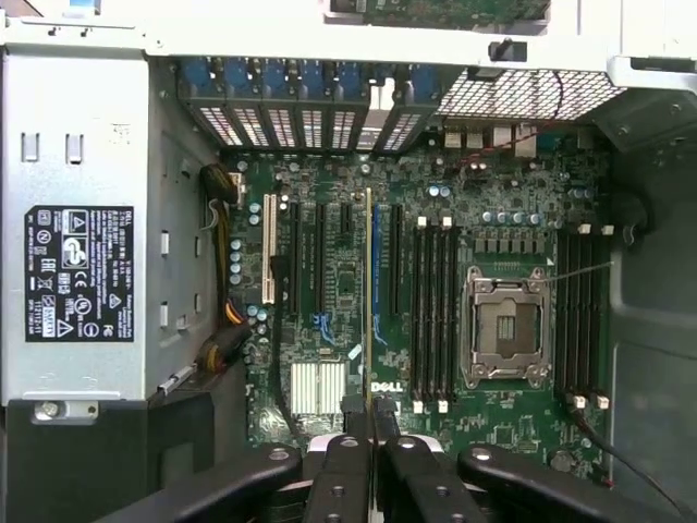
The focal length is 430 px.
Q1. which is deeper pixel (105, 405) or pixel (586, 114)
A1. pixel (586, 114)

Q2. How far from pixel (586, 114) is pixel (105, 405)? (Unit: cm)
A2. 35.9

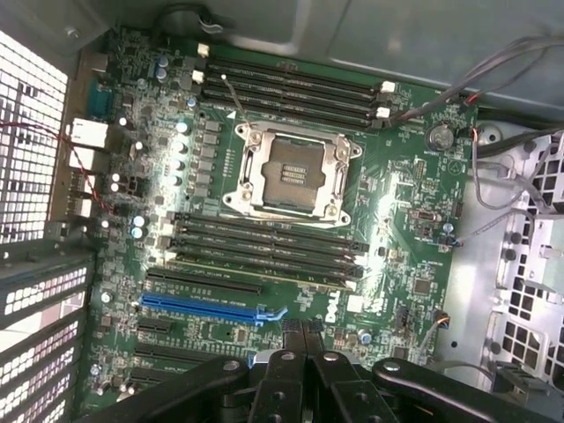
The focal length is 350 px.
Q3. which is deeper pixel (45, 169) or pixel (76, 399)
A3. pixel (76, 399)

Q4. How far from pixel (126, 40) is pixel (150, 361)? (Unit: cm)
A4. 25.6

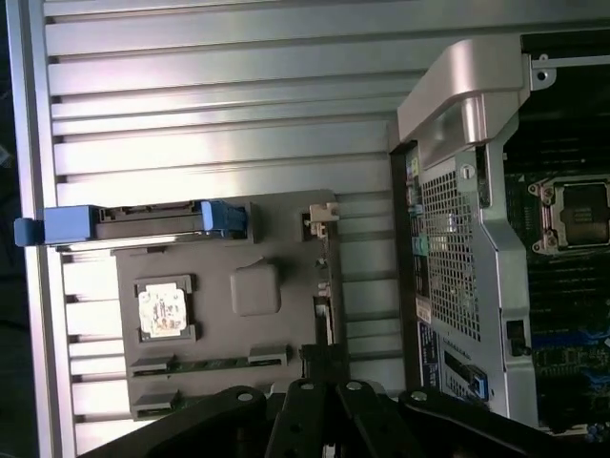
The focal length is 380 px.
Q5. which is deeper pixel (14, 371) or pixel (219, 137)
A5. pixel (14, 371)

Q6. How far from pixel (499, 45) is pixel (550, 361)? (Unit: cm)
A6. 30.1

